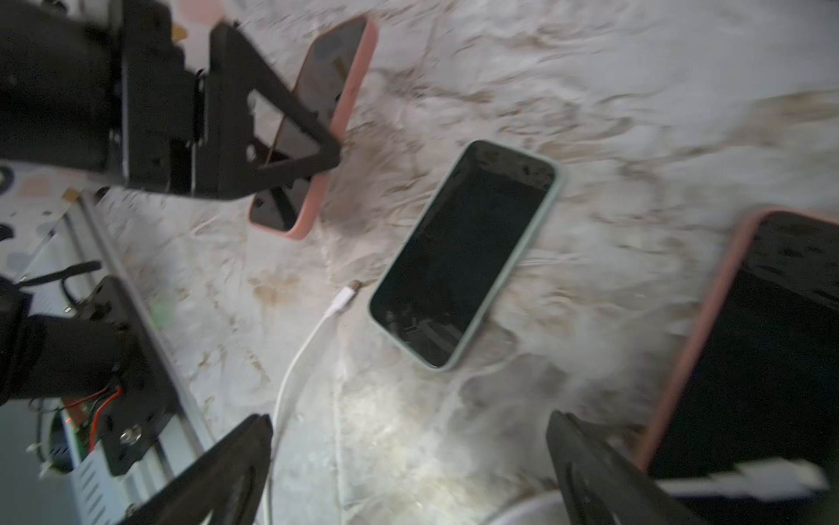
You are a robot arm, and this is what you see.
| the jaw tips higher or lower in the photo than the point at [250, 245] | lower |
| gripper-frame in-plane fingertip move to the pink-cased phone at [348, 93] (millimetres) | left: 43, up: 93 |
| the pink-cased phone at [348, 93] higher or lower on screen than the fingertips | higher |
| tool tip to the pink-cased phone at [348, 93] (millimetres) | 179 |
